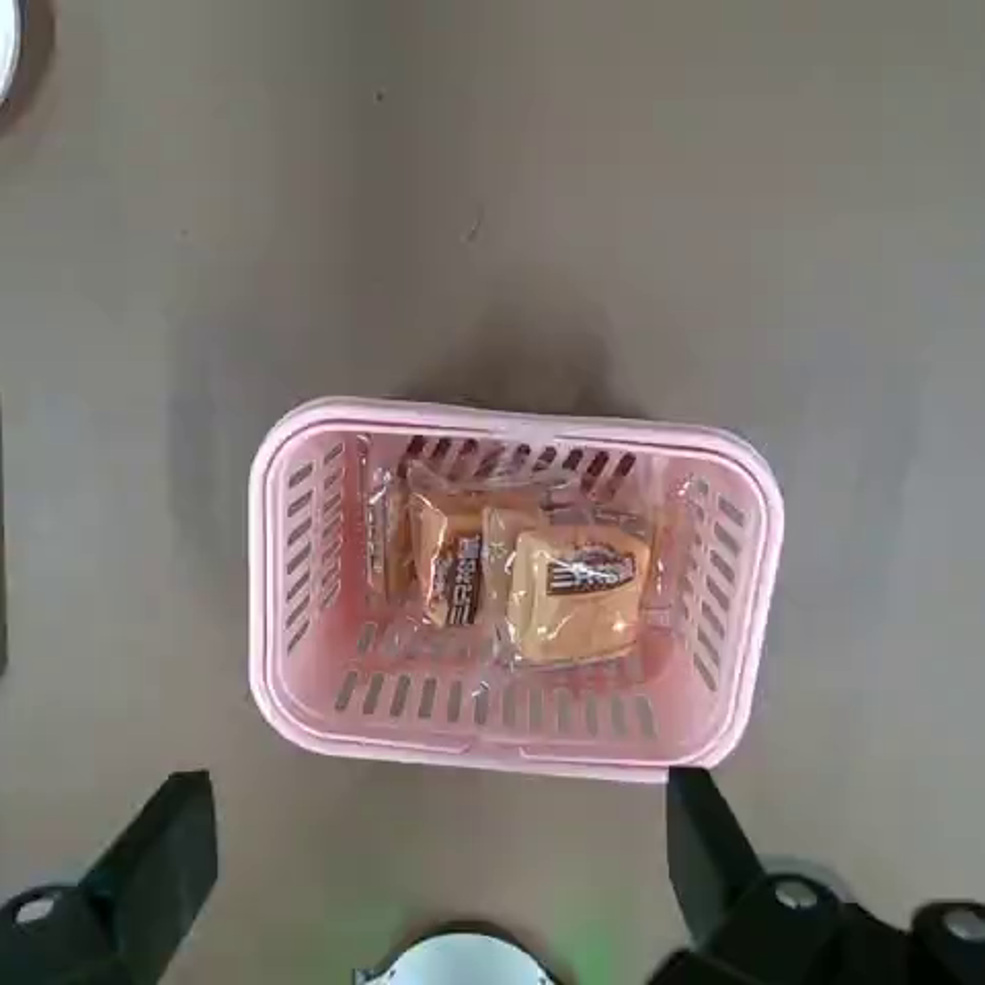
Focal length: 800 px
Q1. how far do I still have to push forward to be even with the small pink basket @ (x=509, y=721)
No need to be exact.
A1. ~30cm

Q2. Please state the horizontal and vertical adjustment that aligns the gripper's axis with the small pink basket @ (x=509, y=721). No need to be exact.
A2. 2cm to the right; 11cm down

